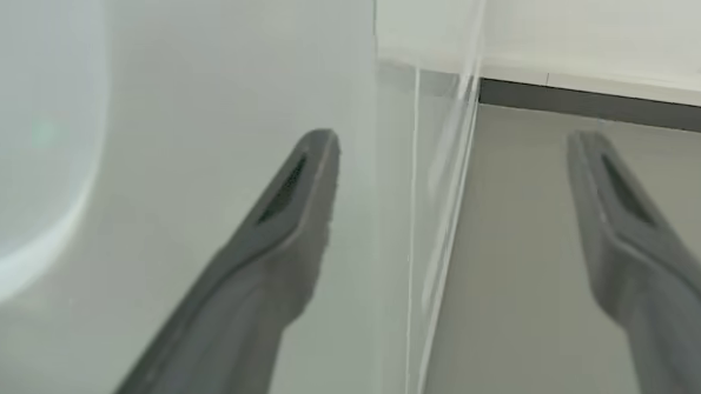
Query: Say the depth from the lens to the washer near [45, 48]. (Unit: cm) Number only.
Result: 19.8
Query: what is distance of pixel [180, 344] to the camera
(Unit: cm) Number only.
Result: 7.5
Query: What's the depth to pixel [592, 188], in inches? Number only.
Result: 3.6
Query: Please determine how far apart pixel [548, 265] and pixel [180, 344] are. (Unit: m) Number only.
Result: 0.596
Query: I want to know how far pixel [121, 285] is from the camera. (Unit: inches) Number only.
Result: 9.7
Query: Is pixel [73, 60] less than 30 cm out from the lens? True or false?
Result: true
